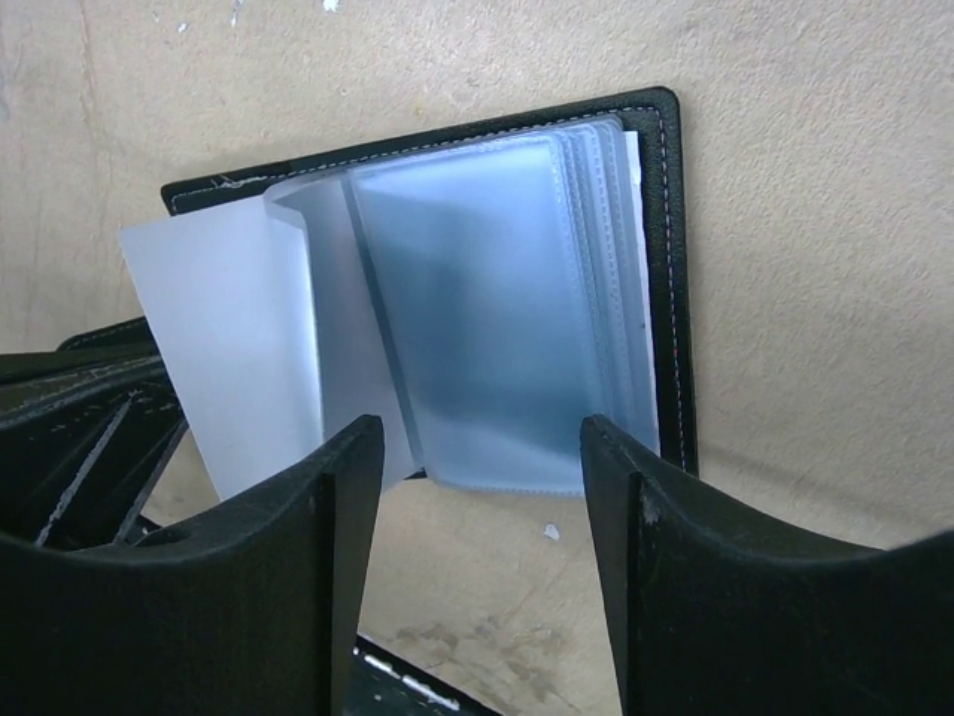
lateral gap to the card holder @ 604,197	28 mm right
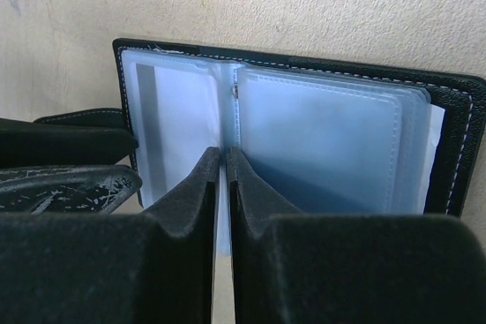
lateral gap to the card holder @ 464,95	64 mm right
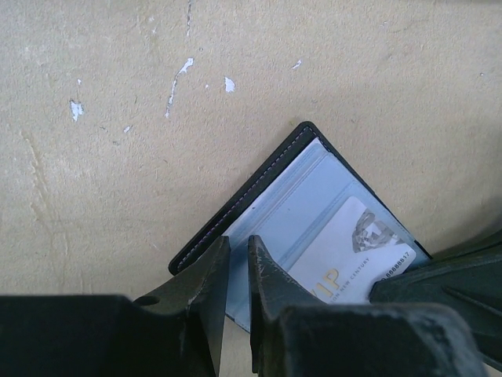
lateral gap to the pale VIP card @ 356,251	63 mm right
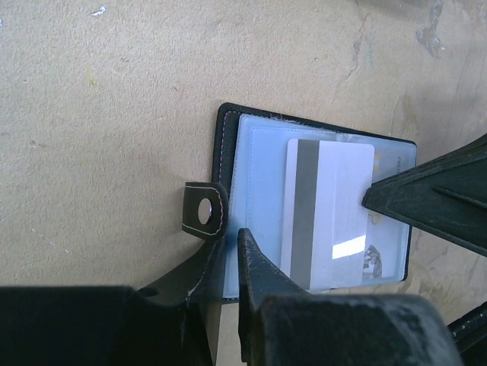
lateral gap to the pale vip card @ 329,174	55 mm right
